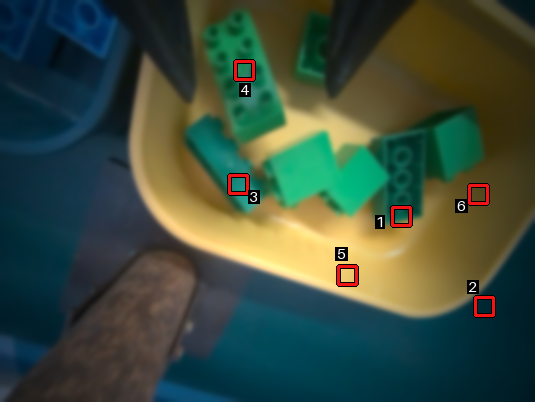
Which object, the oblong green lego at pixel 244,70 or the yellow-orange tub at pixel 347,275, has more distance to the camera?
The yellow-orange tub.
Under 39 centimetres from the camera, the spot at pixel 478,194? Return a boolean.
True
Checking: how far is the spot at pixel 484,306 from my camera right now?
Approx. 24.7 centimetres.
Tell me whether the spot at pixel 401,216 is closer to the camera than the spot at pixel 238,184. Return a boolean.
False
